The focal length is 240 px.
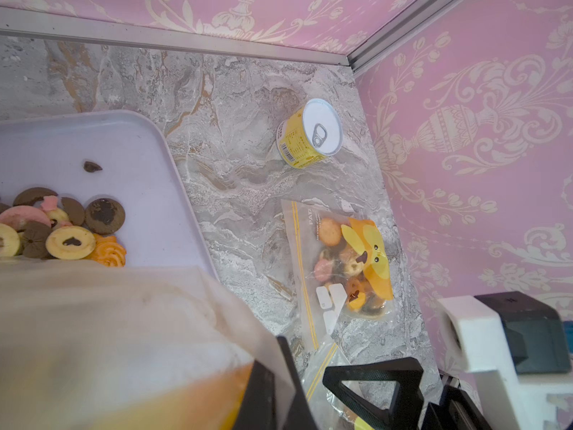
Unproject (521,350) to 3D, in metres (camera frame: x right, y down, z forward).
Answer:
(0.117, 0.063, 0.128)

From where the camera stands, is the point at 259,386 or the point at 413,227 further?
the point at 413,227

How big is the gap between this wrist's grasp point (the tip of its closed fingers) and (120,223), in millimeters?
198

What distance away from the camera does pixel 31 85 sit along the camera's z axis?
0.195 metres

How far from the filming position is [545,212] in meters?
0.415

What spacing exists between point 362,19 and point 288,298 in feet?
1.508

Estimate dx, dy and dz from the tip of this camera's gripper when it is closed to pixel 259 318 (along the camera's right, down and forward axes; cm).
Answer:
(-2.9, 7.2, 20.6)

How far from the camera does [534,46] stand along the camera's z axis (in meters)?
0.373

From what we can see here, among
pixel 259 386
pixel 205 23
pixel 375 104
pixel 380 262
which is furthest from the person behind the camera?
pixel 375 104

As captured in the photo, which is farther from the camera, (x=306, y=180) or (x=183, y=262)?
(x=306, y=180)

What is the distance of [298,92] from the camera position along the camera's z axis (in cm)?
39.6

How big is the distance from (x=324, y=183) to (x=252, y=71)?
193 millimetres

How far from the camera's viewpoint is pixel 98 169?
213 millimetres

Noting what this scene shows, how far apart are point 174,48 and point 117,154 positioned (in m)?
0.155

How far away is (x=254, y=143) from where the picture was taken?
13.04 inches

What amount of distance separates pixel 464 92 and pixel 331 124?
0.287 metres

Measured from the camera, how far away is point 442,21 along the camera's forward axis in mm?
436

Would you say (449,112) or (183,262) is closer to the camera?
(183,262)

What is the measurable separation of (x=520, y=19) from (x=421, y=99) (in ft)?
0.507

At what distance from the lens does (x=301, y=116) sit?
31.2cm

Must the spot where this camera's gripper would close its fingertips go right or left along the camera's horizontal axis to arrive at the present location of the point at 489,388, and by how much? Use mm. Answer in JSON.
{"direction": "right", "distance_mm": 119}

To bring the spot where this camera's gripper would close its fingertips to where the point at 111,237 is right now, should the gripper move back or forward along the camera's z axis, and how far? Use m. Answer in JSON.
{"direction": "forward", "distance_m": 0.113}

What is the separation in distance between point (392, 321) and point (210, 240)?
380 millimetres

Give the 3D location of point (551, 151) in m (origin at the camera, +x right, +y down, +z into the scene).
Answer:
(0.406, -0.092, 0.391)

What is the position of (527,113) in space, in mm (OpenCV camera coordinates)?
(378, -150, 397)

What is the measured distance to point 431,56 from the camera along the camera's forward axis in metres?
0.462

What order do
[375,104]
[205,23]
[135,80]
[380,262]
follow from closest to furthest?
[135,80], [205,23], [380,262], [375,104]
